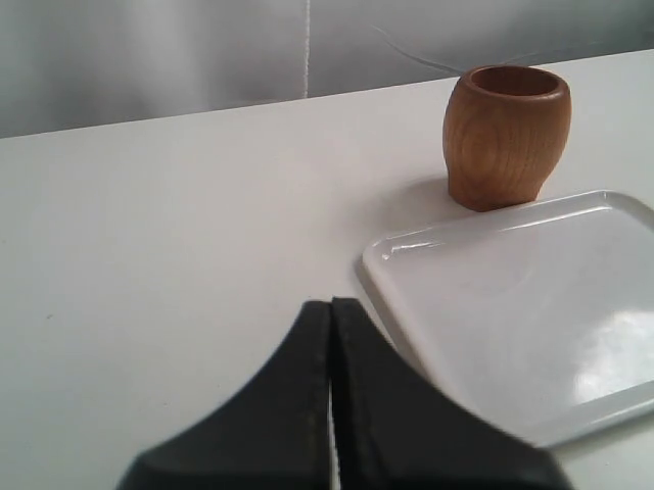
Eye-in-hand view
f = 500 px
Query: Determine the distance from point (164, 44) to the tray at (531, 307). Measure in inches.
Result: 20.3 in
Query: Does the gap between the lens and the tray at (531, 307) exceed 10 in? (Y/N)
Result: Y
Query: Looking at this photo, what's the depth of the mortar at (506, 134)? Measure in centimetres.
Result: 35.9 cm
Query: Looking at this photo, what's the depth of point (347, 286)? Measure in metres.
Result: 0.376 m
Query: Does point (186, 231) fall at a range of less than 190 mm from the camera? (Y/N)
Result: N
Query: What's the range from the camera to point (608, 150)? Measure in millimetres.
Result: 478 mm
